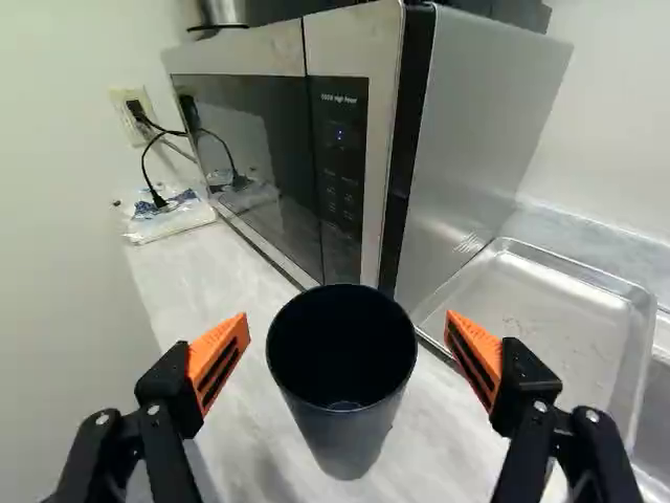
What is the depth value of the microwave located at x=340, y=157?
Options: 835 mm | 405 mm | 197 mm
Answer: 197 mm
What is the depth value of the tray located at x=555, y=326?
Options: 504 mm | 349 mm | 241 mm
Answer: 349 mm
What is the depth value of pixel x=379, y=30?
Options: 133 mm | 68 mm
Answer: 133 mm
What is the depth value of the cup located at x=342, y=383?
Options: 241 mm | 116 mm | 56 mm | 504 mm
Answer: 241 mm
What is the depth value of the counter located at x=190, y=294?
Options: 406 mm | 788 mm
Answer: 406 mm
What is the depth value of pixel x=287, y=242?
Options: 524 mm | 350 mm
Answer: 350 mm
